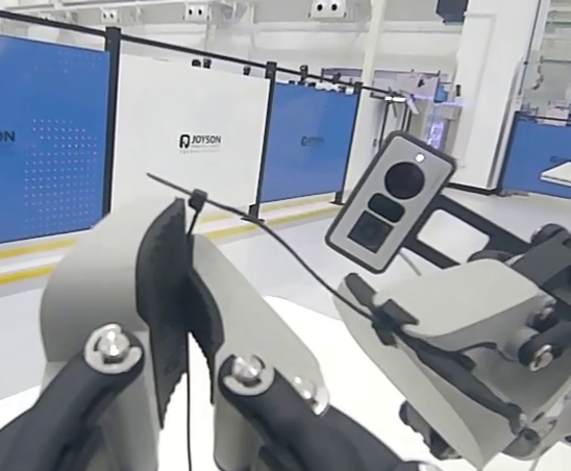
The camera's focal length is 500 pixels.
Q: The surface at (138, 426): less than 4.3 cm from camera?
A: no
Q: How much distance separates the camera from the surface at (466, 104)? [centimeters] Number only.
A: 452
Q: Camera-to-surface at (300, 424) range? [centimeters] Number only.
A: 8
Q: which is nearer, the surface at (422, 357) or the surface at (319, 262)
A: surface at (422, 357)
Q: Depth of the surface at (104, 85) from the viewer? [centimeters] Number only.
A: 227
Q: distance between the surface at (300, 424) and the surface at (104, 85)? [centimeters] Number only.
A: 247
